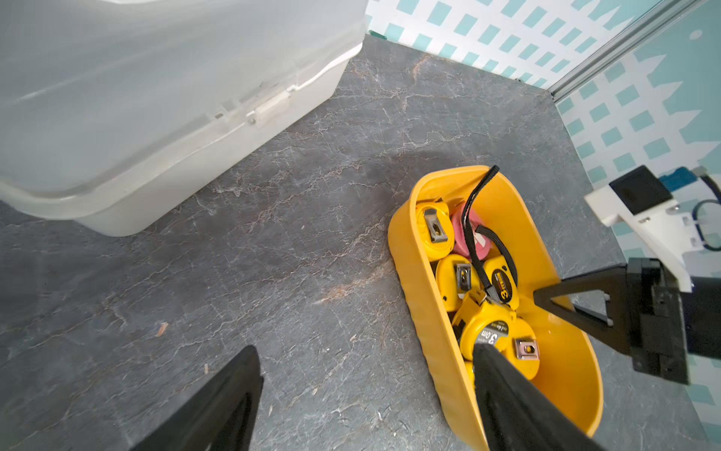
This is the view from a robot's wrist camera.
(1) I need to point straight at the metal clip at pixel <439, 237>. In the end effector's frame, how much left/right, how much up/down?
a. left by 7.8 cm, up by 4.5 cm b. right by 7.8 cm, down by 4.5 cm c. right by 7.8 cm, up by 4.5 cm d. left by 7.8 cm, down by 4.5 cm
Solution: b.
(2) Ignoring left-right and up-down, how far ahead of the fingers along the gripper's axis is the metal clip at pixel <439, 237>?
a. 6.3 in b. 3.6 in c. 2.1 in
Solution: a.
